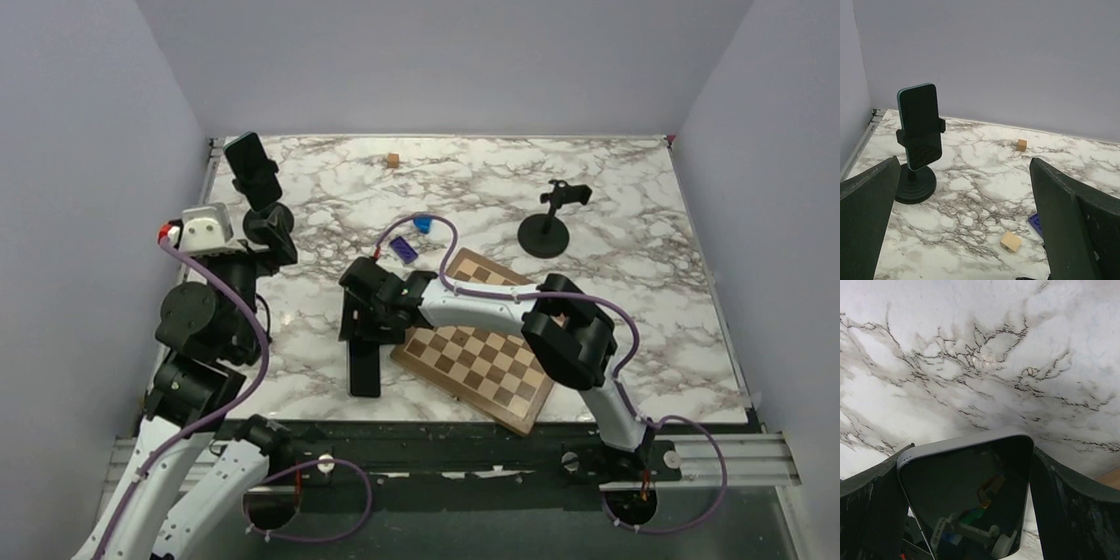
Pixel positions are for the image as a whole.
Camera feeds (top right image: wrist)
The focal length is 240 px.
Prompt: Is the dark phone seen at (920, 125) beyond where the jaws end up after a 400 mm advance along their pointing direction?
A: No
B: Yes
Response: A: No

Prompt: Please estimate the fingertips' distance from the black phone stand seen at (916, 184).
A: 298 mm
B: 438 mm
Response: B: 438 mm

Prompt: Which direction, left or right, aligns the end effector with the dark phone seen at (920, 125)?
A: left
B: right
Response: A: left

